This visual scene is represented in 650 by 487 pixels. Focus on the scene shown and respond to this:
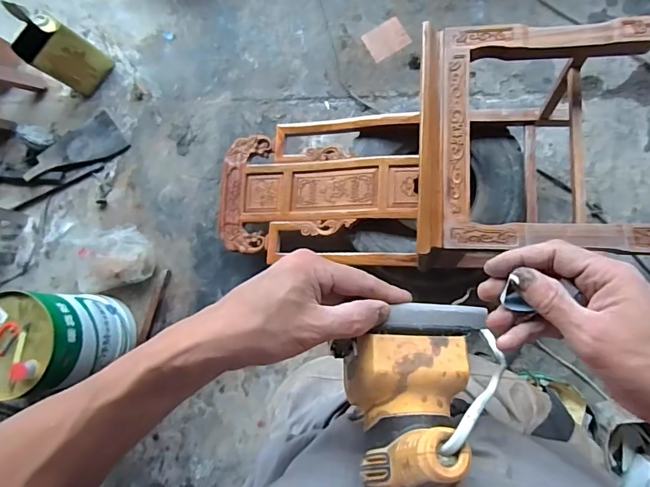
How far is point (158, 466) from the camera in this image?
141.7 cm

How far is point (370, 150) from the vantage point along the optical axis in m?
1.254

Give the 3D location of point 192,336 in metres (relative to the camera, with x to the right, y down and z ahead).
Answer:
(-0.082, 0.058, 0.296)

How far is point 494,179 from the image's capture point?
1.147m

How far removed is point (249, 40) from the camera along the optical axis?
1516mm

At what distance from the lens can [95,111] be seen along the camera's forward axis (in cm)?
161.8

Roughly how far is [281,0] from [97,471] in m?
1.531

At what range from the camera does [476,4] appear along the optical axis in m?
1.345

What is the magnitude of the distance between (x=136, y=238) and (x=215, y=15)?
2.619 ft

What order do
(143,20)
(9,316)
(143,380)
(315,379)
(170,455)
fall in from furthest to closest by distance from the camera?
(143,20) → (170,455) → (9,316) → (315,379) → (143,380)

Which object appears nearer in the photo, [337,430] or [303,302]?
[303,302]

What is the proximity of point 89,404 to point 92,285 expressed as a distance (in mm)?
1275

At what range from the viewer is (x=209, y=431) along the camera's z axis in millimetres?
1416

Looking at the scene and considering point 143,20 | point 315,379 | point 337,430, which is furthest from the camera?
point 143,20

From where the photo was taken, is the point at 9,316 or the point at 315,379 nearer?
the point at 315,379

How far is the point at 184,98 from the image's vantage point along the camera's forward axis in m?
1.572

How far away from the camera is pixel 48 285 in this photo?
1541mm

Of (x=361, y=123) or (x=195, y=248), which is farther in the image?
(x=195, y=248)

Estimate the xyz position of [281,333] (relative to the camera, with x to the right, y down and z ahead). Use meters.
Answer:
(-0.027, 0.058, 0.300)

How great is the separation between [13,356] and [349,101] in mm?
1149

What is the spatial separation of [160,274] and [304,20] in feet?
3.086

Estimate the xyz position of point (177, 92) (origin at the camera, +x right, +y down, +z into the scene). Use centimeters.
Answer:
(-49.9, -51.8, 158.3)

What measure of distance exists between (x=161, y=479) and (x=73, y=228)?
0.847 meters
